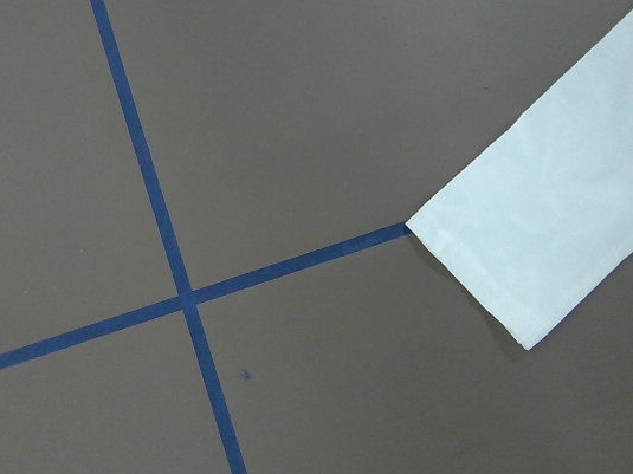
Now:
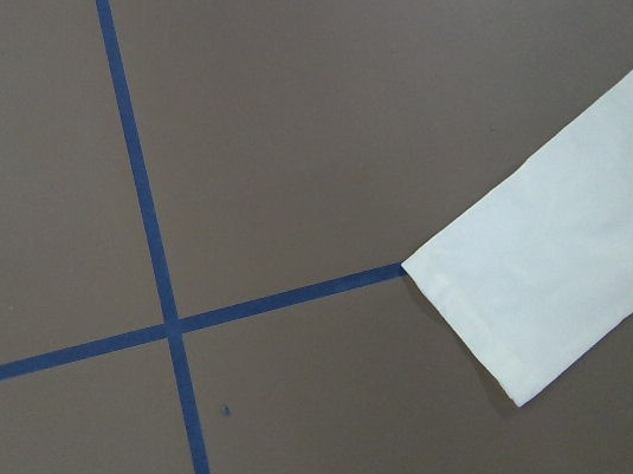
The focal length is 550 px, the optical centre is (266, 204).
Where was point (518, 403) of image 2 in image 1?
[527, 347]
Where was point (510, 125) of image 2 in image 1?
[502, 82]
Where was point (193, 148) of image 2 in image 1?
[194, 123]
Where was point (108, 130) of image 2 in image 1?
[108, 111]
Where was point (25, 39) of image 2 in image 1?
[18, 25]
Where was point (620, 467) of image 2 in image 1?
[626, 402]
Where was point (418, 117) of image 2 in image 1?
[412, 79]
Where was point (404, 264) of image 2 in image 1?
[407, 223]
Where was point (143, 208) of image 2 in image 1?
[149, 185]
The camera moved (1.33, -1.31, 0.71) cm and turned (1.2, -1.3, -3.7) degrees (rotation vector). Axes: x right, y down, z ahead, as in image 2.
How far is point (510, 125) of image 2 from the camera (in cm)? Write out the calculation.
Same point in image 1: (502, 82)
Lens distortion: small
Without the rotation = (502, 82) rotated by (-1.2, 1.3, 3.7) degrees = (523, 109)
Parallax in y = 109 - 125 = -16 px
Pixels from centre = 109 - 204 = -95 px
Depth = (focal length * move down - pixels from centre * move ahead) / parallax = (550 * (-1.31) - (-95) * 0.71) / (-16) = (-720.5 - (-67.45)) / (-16) = -653.05 / (-16) = 40.8 cm
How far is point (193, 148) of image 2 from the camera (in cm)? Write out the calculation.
Same point in image 1: (194, 123)
Lens distortion: small
Without the rotation = (194, 123) rotated by (-1.2, 1.3, 3.7) degrees = (212, 131)
Parallax in x = 212 - 193 = 19 px
Pixels from centre = 212 - 266 = -54 px
Depth = (focal length * move right - pixels from centre * move ahead) / parallax = (550 * 1.33 - (-54) * 0.71) / 19 = (731.5 - (-38.34)) / 19 = 769.84 / 19 = 40.5 cm
